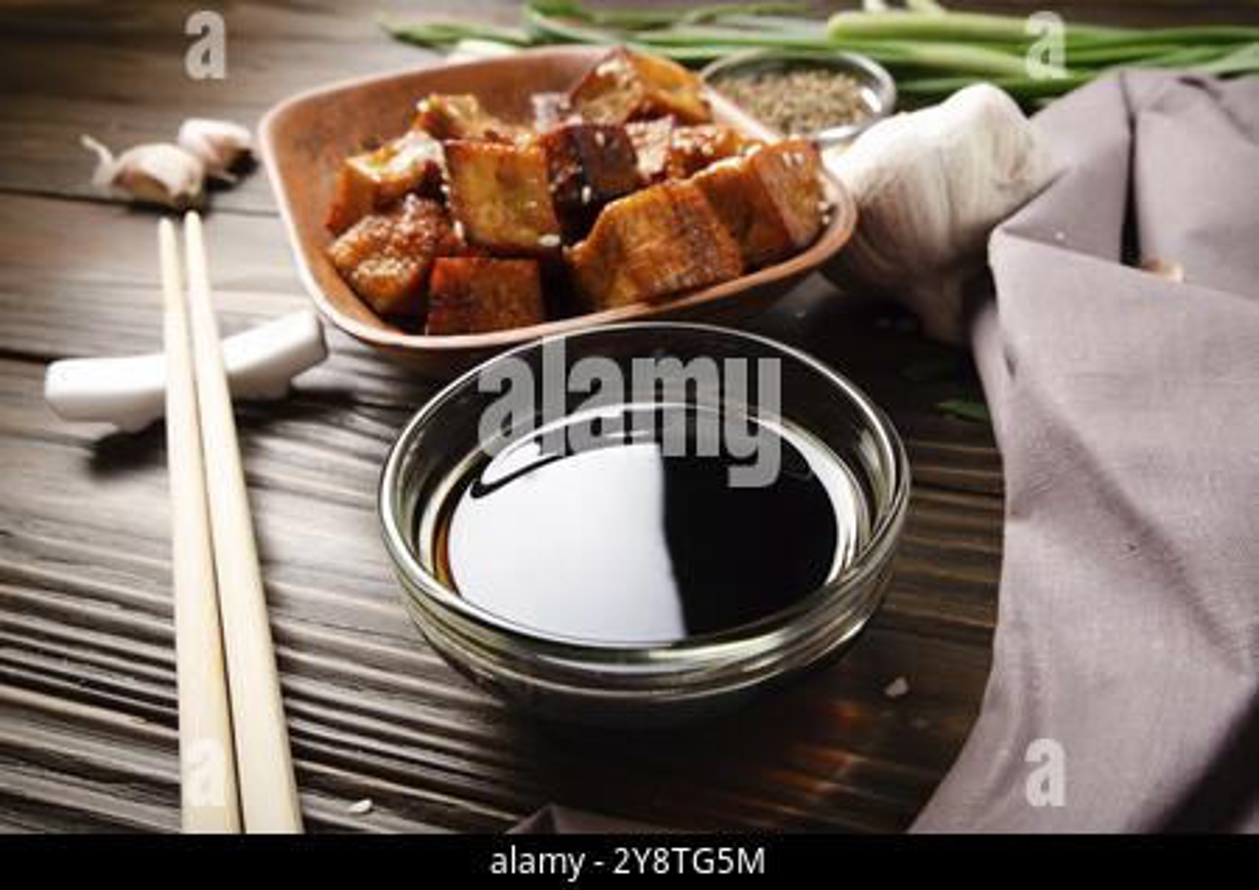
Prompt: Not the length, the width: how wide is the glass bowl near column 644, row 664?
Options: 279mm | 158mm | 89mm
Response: 89mm

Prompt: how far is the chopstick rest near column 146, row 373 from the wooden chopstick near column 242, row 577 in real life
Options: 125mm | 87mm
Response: 87mm

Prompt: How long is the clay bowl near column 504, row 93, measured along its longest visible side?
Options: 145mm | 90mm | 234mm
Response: 145mm

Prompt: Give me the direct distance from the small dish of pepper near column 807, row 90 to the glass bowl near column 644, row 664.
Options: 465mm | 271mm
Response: 271mm

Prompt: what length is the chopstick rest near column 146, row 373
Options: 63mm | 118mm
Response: 63mm

